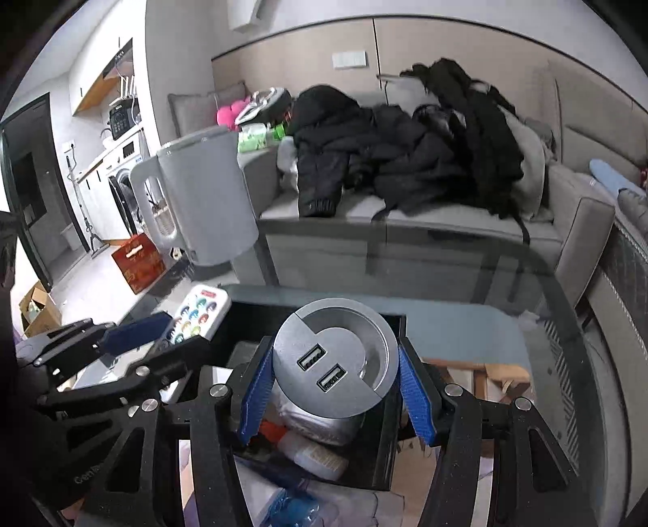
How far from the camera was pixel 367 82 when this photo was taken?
37.34 inches

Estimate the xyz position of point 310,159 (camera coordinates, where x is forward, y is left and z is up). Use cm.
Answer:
(78.3, 8.8, 41.8)

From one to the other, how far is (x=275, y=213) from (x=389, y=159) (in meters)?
0.398

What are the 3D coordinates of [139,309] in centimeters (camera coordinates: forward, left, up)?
(32.4, 33.3, -4.9)

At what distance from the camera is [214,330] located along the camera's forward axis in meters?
0.140

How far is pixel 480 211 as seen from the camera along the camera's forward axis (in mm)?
628

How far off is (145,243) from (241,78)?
1.115 meters

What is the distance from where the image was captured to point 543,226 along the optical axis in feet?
1.846

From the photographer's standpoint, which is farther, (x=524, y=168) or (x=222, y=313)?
(x=524, y=168)

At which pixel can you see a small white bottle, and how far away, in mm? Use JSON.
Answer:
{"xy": [315, 452], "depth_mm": 144}

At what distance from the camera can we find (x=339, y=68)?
92.9 cm

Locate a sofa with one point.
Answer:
(405, 219)

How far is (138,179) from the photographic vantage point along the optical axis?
27.8 centimetres

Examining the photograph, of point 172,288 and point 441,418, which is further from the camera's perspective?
point 172,288

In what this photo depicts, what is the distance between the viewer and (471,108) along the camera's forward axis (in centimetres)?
50.3

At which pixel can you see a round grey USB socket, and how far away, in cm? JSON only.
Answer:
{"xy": [334, 365], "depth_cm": 10.3}

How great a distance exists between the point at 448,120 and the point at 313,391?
79.3cm

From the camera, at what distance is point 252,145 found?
0.783 m

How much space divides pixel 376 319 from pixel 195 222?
1.174 feet

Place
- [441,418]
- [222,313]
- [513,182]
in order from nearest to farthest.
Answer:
[441,418]
[222,313]
[513,182]
